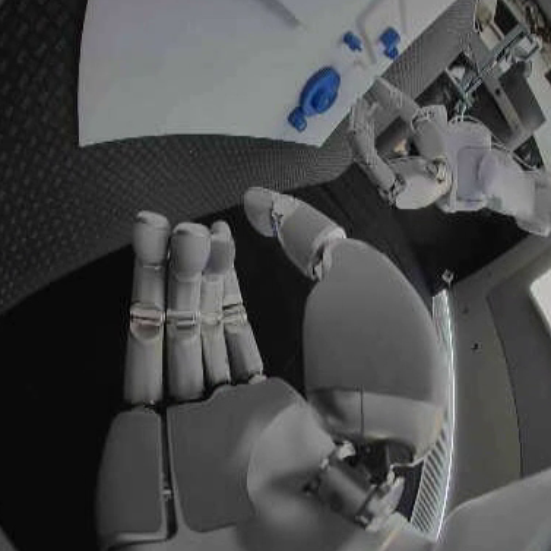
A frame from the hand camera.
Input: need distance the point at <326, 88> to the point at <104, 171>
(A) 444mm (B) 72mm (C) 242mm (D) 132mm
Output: C
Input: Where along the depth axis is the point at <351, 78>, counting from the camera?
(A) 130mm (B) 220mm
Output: B
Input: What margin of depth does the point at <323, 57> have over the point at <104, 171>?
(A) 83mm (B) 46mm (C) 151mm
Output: B
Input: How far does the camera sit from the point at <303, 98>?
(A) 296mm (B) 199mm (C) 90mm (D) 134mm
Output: B
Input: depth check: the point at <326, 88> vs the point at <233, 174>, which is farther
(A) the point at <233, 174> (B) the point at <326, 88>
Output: A
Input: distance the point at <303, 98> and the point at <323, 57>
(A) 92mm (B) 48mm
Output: B
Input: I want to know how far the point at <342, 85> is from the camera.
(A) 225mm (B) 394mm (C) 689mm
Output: A
